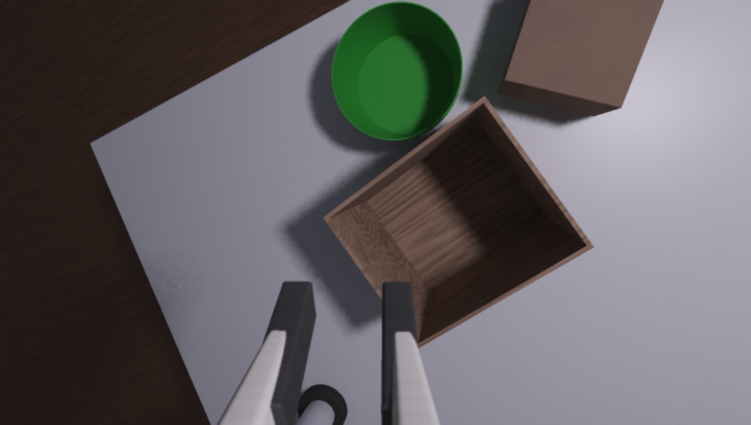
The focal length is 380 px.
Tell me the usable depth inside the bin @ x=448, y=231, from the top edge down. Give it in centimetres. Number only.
18
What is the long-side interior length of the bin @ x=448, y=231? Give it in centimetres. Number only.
21
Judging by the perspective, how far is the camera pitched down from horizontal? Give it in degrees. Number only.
75
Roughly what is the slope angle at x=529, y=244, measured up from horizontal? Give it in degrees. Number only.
90
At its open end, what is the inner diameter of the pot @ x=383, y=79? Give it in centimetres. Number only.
17
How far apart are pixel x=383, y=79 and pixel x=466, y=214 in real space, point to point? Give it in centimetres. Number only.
24
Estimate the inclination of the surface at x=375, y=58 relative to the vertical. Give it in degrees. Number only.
90
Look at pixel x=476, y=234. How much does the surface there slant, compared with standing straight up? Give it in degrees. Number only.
90
